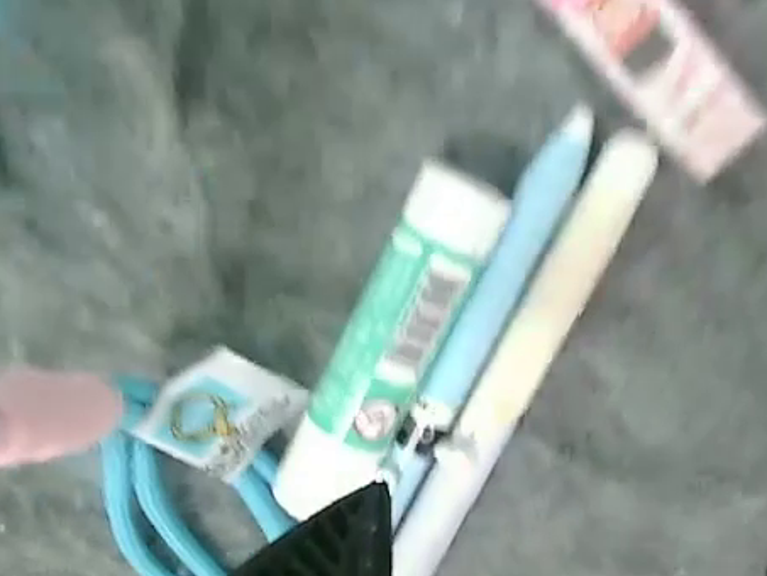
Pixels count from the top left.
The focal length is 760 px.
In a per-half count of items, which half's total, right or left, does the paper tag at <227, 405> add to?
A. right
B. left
B.
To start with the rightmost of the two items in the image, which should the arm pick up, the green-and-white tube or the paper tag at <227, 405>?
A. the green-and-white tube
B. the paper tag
A.
